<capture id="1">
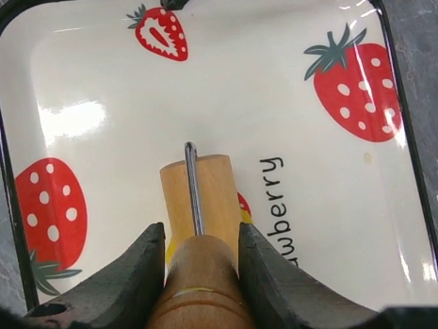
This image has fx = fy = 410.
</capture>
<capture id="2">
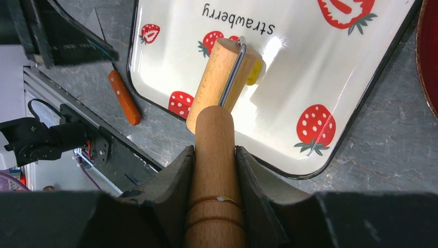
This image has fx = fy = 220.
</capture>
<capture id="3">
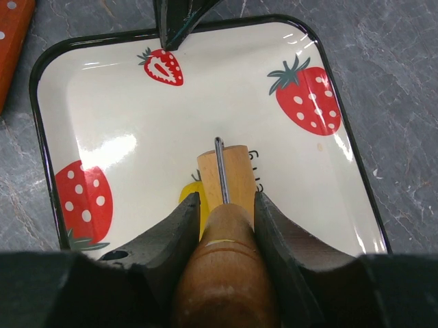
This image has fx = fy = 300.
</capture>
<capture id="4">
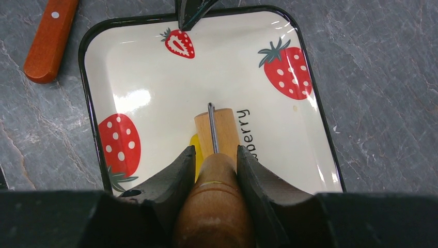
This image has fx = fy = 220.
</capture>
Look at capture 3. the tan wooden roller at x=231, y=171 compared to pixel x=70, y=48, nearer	tan wooden roller at x=231, y=171
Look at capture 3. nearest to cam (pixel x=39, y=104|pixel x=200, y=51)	pixel x=39, y=104
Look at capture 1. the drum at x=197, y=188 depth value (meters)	0.21
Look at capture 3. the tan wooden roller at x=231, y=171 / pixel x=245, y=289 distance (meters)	0.14
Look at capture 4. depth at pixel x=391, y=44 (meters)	0.35
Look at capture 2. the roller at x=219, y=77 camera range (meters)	0.19
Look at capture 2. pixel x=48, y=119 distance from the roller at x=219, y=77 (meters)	0.65
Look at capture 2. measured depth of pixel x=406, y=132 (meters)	0.23
